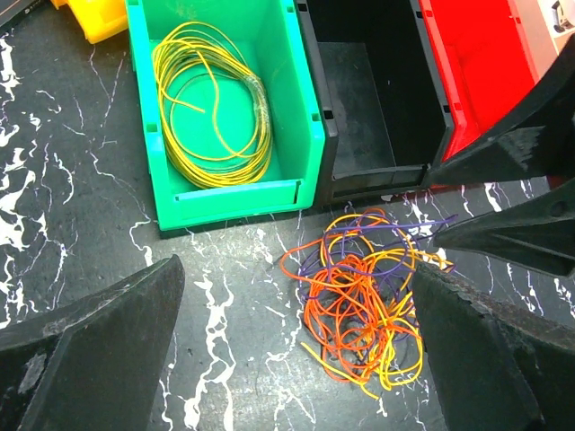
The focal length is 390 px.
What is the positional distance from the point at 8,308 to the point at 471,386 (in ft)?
0.970

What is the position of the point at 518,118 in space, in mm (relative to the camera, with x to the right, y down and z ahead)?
(135, -56, 222)

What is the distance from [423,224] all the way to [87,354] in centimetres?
34.7

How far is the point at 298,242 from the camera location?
0.341m

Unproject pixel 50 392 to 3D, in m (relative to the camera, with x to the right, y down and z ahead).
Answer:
(-0.043, 0.033, 0.072)

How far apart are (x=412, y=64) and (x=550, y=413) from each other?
33.2cm

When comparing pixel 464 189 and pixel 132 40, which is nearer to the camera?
pixel 132 40

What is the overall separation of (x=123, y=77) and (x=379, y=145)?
0.786 ft

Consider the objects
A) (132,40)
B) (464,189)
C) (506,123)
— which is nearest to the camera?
(506,123)

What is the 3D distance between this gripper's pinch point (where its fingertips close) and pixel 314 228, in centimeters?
20.0

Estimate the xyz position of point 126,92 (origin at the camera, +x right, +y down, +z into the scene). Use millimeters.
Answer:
(-133, -102, 325)

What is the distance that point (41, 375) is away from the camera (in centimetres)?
7.0

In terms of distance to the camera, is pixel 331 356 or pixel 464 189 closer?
pixel 331 356

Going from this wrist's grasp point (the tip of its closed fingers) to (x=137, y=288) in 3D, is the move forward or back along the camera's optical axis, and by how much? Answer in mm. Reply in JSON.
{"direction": "back", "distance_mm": 40}

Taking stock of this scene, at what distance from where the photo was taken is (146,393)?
0.116 meters

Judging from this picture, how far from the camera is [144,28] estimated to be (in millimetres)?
254

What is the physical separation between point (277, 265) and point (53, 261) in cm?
16.7

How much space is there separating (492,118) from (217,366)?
37.1 cm

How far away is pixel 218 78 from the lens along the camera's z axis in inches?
13.70

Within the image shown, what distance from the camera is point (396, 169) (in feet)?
1.099

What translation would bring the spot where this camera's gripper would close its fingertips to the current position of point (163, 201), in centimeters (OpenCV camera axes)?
(-8.7, -2.8, 11.7)

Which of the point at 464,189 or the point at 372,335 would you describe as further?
the point at 464,189

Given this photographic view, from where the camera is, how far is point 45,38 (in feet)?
1.031

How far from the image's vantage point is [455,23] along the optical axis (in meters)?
0.417

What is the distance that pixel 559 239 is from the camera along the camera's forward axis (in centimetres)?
21.3

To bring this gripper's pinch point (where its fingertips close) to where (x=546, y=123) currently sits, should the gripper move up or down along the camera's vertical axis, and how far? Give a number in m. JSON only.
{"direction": "up", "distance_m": 0.072}

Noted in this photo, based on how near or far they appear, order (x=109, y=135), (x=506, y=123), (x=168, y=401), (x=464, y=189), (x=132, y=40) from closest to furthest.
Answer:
(x=506, y=123) < (x=132, y=40) < (x=168, y=401) < (x=109, y=135) < (x=464, y=189)
